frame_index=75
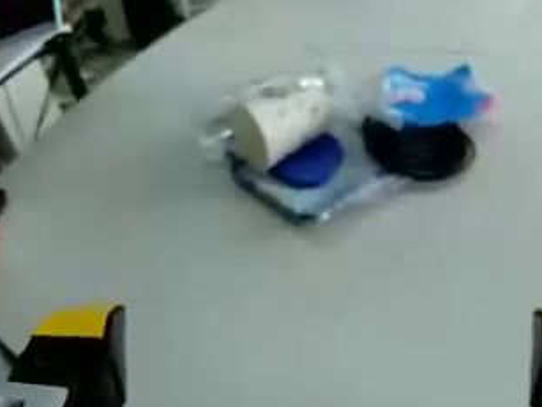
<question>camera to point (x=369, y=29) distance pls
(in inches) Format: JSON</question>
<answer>{"value_in": 24.1}</answer>
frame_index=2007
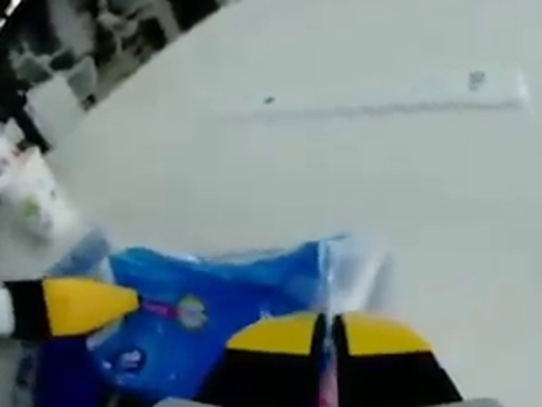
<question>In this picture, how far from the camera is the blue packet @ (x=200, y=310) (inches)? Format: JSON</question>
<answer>{"value_in": 6.8}</answer>
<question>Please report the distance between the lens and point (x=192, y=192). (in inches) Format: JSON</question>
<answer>{"value_in": 12.2}</answer>
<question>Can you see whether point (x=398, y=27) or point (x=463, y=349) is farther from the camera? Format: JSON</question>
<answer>{"value": "point (x=398, y=27)"}</answer>
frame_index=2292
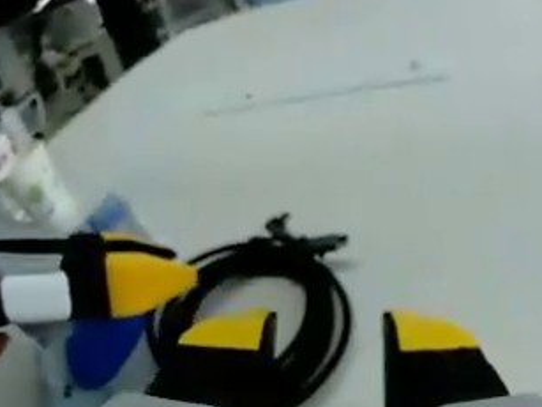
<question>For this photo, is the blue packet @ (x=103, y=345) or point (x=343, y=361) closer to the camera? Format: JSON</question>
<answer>{"value": "point (x=343, y=361)"}</answer>
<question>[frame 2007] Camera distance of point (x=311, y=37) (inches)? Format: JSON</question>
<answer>{"value_in": 18.4}</answer>
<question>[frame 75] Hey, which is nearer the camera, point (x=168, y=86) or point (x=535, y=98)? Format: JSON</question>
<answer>{"value": "point (x=535, y=98)"}</answer>
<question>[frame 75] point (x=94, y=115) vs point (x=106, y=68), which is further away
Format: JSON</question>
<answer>{"value": "point (x=106, y=68)"}</answer>
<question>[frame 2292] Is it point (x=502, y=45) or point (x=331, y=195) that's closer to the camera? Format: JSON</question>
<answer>{"value": "point (x=331, y=195)"}</answer>
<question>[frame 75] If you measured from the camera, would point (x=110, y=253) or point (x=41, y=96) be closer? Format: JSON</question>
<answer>{"value": "point (x=110, y=253)"}</answer>
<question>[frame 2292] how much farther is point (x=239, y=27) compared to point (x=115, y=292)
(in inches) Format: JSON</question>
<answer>{"value_in": 25.5}</answer>
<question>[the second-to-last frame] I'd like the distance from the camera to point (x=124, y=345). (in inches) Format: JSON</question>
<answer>{"value_in": 6.9}</answer>
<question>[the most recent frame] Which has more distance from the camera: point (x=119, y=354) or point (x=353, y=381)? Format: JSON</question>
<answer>{"value": "point (x=119, y=354)"}</answer>
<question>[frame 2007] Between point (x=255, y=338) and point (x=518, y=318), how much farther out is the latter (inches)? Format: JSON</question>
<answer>{"value_in": 1.5}</answer>
